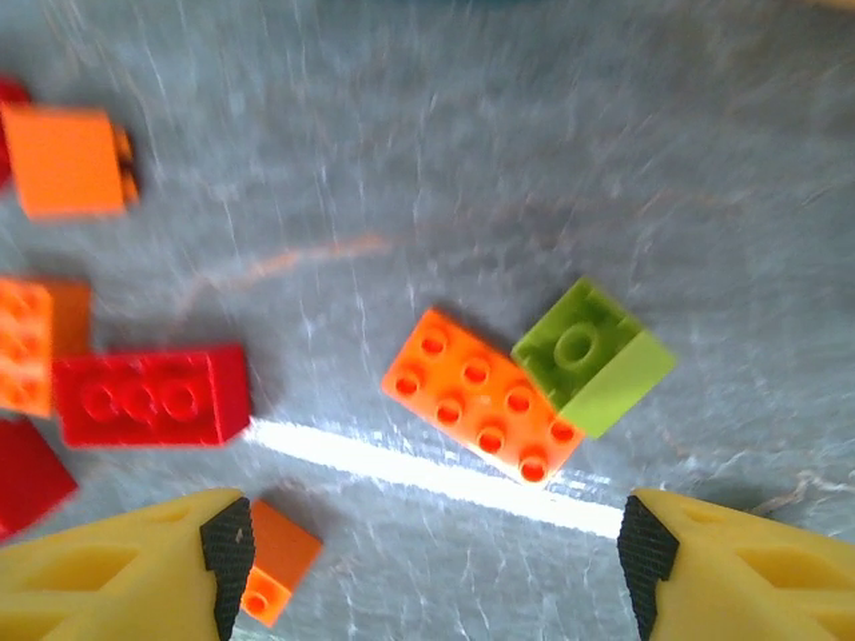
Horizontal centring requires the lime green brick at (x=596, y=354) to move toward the left.
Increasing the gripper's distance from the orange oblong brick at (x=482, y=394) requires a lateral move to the left.
